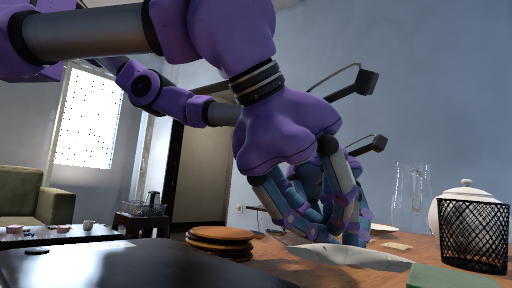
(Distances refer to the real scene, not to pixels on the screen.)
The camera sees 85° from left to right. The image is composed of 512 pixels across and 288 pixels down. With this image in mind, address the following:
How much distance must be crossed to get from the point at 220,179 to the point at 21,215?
11.715ft

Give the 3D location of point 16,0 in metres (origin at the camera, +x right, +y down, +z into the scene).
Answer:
(-0.530, -0.318, 0.623)

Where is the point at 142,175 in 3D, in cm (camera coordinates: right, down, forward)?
(-167.2, 46.4, 414.8)

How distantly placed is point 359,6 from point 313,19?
0.431m

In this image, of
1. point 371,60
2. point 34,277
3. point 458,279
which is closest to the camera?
point 34,277

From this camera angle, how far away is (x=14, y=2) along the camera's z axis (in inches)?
24.39

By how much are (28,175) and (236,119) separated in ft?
10.497

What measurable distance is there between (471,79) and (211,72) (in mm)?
2641

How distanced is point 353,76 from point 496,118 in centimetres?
95.2

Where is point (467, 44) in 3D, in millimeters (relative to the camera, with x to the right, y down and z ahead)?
(1323, -622, 1761)

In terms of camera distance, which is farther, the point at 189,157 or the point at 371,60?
the point at 189,157

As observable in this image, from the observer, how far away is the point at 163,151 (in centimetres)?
395.0

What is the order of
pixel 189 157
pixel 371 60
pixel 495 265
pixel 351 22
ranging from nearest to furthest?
1. pixel 495 265
2. pixel 371 60
3. pixel 351 22
4. pixel 189 157

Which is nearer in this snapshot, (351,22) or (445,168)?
(445,168)

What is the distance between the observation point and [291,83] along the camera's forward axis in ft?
8.660

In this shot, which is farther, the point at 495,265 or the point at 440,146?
the point at 440,146

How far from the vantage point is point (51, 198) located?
2630 mm

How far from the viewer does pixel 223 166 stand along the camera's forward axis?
19.965 ft

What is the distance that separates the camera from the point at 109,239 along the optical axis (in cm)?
218.0

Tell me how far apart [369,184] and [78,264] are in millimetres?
2031

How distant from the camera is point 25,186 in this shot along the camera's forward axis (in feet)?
9.261

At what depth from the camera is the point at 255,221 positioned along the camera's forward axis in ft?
8.666

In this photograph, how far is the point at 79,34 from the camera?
0.293 m
